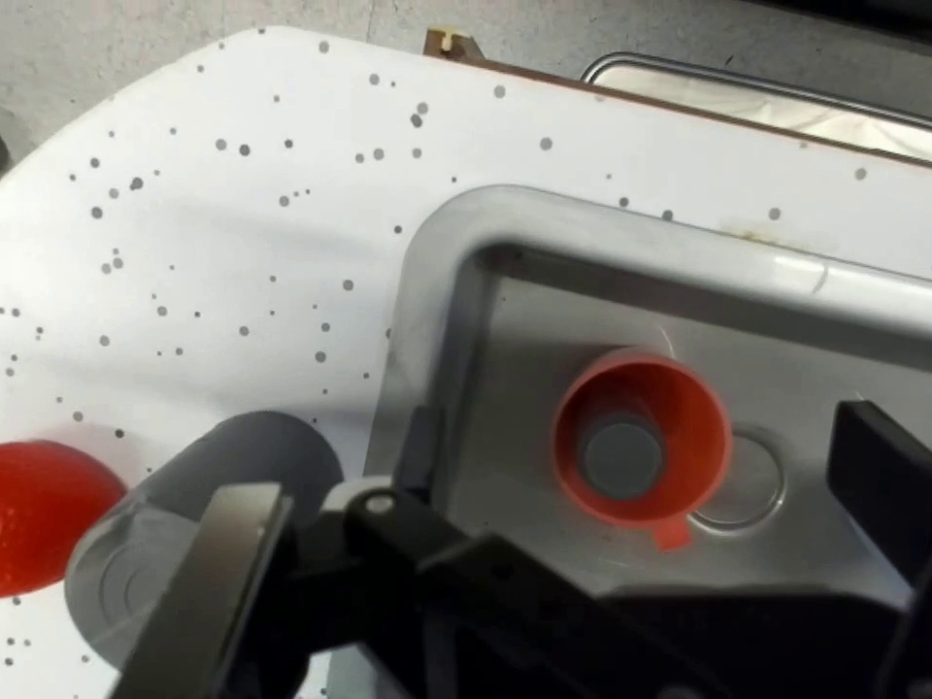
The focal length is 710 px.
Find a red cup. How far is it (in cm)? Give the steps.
Position in the image: (696, 438)
Opposite edges: (602, 520), (680, 364)
Span in the image = √((680 − 602)² + (520 − 364)²) = 174 px
Physical span ≈ 5.2 cm
Depth = focal length × physical span / span in the image = 710 × 5.2 / 174 = 21.2 cm
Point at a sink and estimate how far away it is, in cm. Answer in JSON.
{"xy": [725, 264], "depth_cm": 19.0}
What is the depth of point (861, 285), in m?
0.185
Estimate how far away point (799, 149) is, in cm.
18.5
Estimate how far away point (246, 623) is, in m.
0.087
